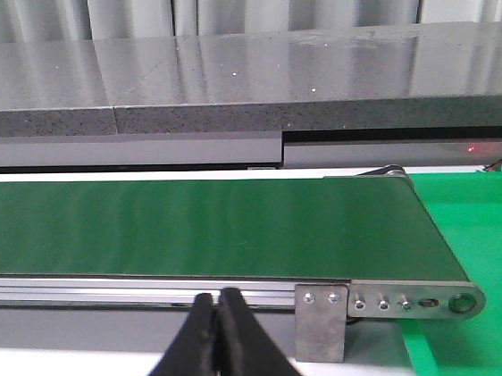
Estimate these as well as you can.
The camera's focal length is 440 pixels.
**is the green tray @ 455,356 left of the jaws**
No.

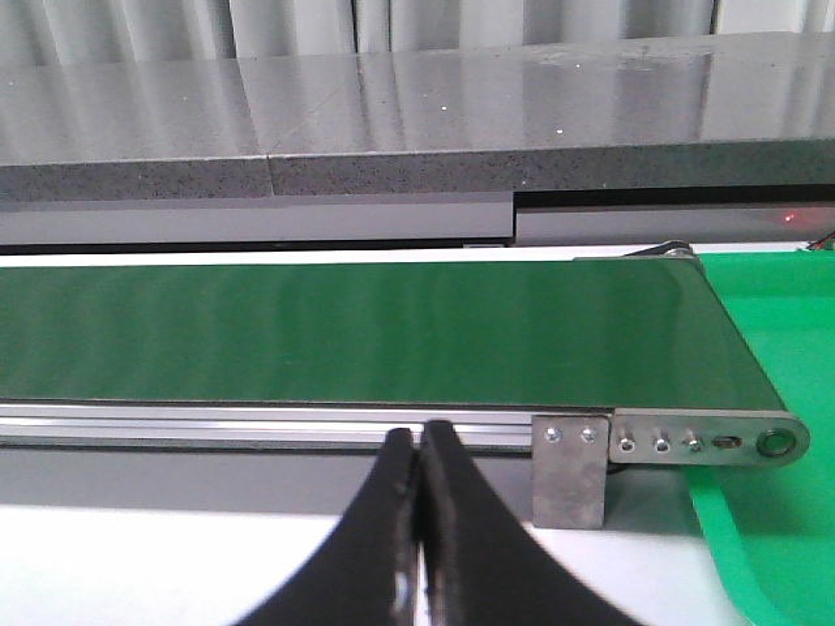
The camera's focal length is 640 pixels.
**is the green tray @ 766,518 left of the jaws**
No.

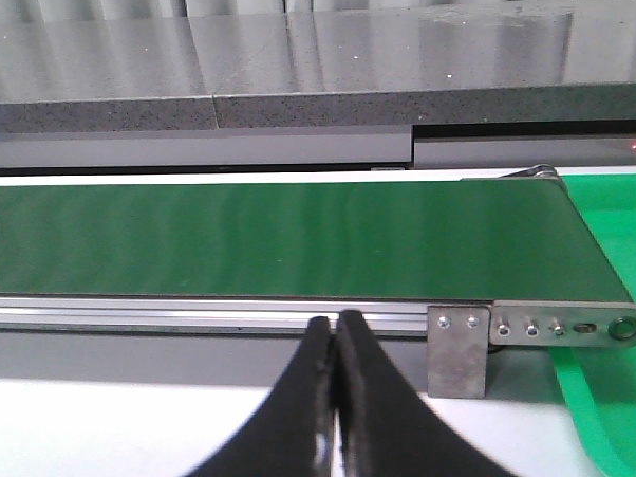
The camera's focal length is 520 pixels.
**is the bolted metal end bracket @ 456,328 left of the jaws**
No.

